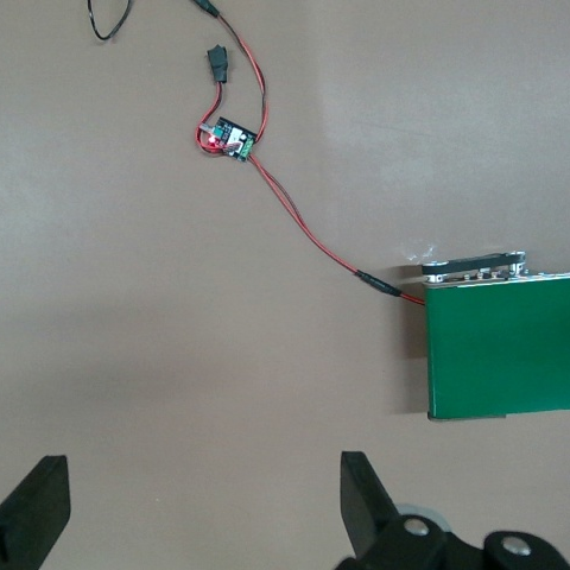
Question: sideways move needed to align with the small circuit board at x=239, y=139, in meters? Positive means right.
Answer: 0.013

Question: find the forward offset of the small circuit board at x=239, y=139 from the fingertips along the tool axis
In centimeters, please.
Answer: 38.9

